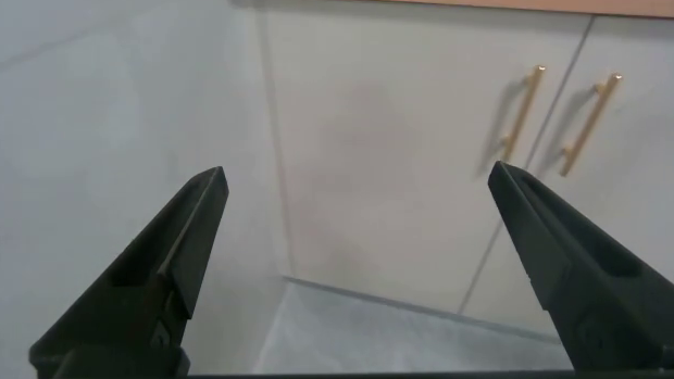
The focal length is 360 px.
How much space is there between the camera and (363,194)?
0.654 meters

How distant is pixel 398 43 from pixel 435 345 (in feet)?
2.383

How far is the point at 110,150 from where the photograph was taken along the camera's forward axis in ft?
1.184

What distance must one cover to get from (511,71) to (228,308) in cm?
59.3

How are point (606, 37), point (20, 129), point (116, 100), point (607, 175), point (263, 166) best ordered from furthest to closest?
point (263, 166) > point (607, 175) > point (606, 37) > point (116, 100) > point (20, 129)

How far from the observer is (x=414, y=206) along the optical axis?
64.2cm

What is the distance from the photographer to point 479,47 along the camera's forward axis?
1.461ft

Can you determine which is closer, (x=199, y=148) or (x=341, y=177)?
(x=199, y=148)

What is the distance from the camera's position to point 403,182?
2.012 feet

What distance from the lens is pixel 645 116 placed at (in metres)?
0.451

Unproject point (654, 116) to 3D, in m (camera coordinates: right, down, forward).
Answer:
(0.402, -0.092, 0.449)

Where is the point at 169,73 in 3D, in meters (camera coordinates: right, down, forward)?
(-0.193, -0.134, 0.406)

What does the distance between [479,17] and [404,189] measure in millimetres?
291

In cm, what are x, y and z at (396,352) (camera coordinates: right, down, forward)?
(14.5, 39.9, 86.6)

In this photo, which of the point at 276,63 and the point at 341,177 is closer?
the point at 276,63

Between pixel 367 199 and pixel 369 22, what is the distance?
1.006ft

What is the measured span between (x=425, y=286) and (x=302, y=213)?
32.0cm

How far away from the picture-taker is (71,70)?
31.0 centimetres

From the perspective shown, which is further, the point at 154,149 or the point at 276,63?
the point at 276,63

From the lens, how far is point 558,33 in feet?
1.359

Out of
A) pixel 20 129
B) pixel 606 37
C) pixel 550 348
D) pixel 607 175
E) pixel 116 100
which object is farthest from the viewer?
pixel 550 348

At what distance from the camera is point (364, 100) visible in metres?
0.532

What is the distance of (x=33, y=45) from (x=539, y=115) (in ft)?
1.826
